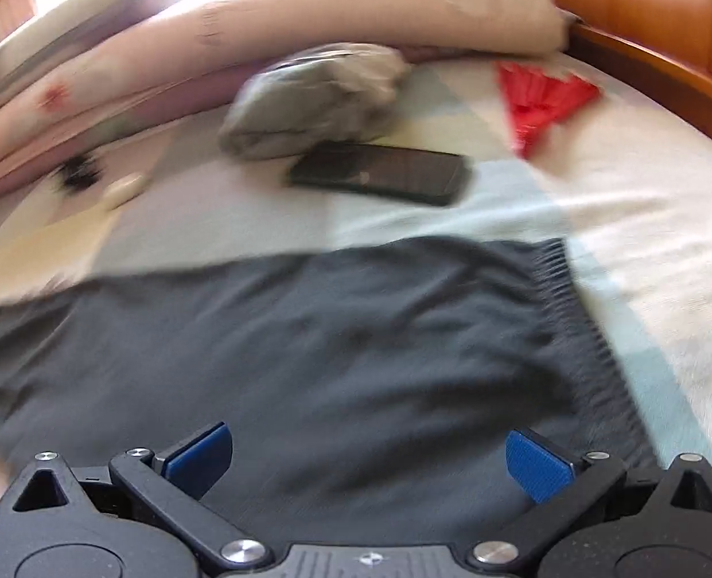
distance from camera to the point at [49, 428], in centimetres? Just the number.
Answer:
20.7
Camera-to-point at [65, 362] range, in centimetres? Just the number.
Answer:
25.1
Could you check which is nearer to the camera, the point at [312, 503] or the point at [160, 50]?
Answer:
point at [312, 503]
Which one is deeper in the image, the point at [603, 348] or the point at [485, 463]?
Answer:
point at [603, 348]
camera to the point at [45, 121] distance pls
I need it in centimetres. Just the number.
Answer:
59.4
